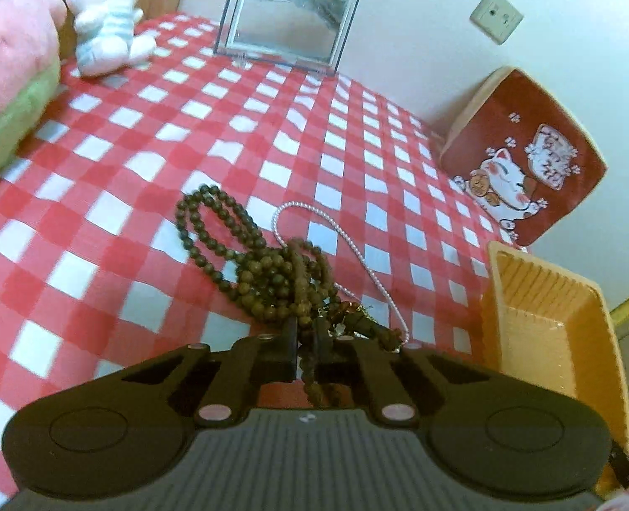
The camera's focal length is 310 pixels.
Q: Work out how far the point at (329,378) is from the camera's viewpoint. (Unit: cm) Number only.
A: 9.7
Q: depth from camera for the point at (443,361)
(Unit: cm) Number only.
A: 8.1
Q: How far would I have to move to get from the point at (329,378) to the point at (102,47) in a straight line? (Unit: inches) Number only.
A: 13.4
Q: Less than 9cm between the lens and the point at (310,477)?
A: Yes
